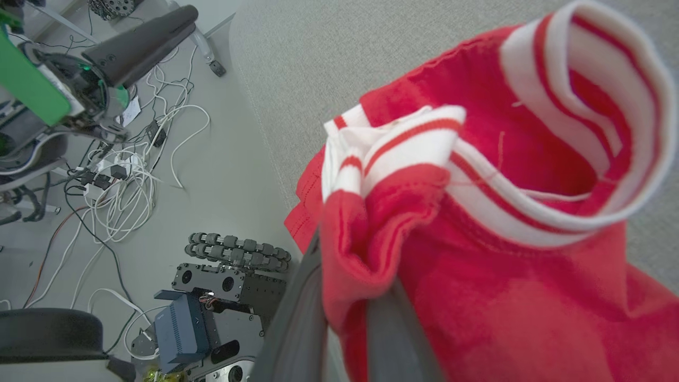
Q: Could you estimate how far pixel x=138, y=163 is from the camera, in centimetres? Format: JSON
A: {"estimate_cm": 87.6}
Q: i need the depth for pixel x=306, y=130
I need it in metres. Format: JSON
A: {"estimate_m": 0.256}
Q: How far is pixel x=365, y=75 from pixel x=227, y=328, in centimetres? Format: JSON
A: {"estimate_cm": 42.1}
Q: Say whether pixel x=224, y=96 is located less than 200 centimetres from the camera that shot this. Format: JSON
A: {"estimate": true}
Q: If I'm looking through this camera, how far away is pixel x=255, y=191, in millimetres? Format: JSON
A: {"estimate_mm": 647}
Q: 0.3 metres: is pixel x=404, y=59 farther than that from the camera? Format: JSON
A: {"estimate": false}
